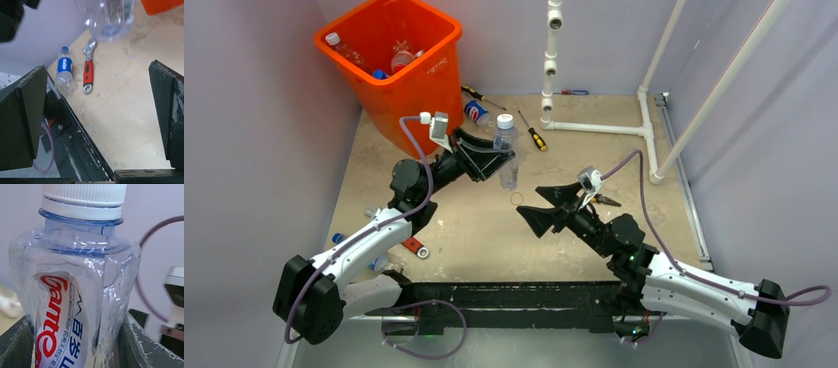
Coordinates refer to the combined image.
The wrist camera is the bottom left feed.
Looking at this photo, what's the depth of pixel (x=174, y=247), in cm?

~71.9 cm.

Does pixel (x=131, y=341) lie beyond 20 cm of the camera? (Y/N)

N.

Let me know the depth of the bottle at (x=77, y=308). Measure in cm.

~10.4 cm.

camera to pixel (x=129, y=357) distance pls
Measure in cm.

~11.3 cm.

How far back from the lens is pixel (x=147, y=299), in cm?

~77.4 cm.

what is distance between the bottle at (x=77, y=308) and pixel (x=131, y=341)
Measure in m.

~0.028 m.

